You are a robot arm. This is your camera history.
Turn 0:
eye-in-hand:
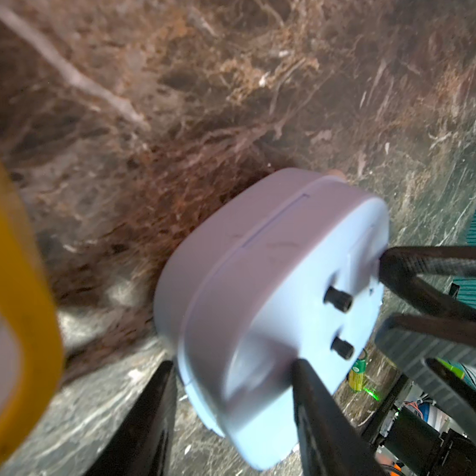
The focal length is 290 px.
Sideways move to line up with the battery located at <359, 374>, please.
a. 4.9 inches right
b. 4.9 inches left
a

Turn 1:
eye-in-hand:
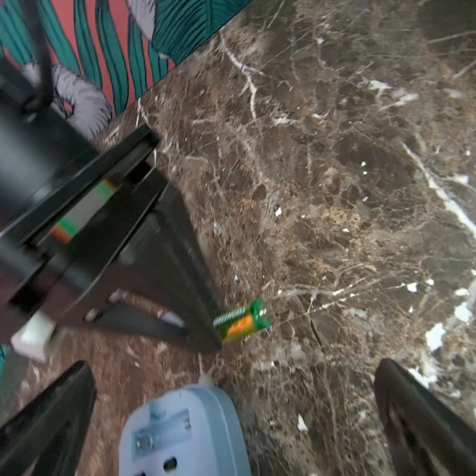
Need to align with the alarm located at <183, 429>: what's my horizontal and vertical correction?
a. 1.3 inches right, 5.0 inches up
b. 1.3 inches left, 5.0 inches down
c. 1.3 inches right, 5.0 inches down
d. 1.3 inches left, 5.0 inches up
b

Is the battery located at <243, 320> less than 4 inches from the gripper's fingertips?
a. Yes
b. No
a

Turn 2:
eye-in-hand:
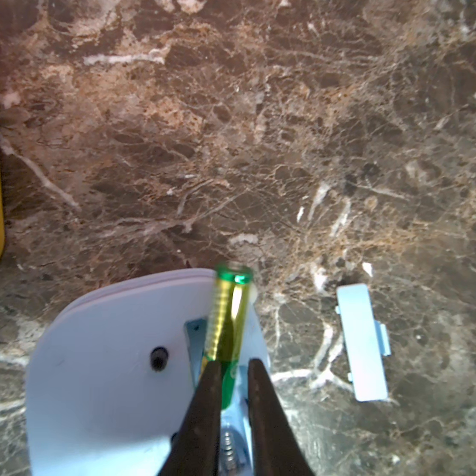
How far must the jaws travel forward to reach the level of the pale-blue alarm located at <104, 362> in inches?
0.3 inches.

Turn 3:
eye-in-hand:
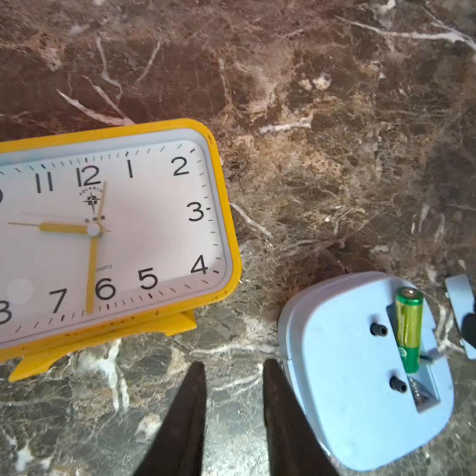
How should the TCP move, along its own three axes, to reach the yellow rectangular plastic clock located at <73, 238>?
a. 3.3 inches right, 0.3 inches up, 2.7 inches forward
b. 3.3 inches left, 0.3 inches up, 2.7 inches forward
b

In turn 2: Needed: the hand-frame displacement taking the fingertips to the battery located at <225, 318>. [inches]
0.1 inches left, 0.5 inches up, 0.4 inches forward.

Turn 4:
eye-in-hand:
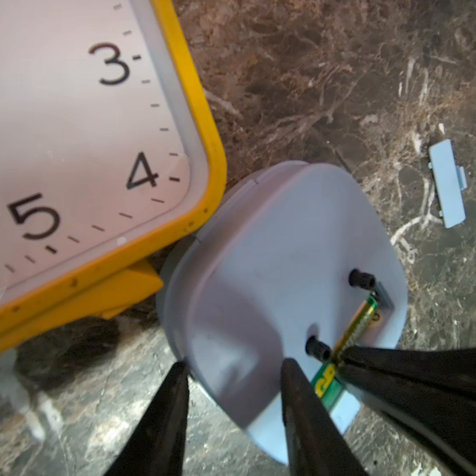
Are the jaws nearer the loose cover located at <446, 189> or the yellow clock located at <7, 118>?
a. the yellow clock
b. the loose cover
a

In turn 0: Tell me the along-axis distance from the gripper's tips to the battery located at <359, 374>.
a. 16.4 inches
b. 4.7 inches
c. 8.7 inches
b

